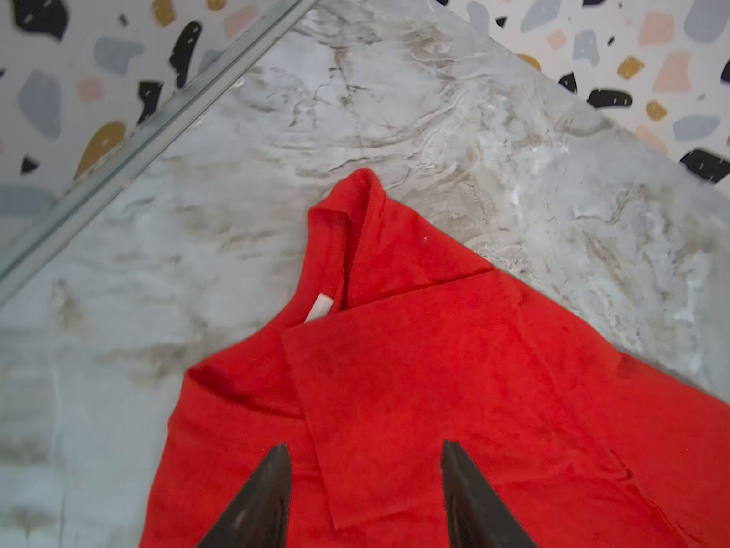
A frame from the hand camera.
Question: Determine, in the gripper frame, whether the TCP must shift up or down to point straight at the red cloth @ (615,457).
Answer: Shift down.

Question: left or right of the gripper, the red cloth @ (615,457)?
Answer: Right, as far as I can tell.

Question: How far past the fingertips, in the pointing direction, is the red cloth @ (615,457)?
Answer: Something like 0.087 metres.

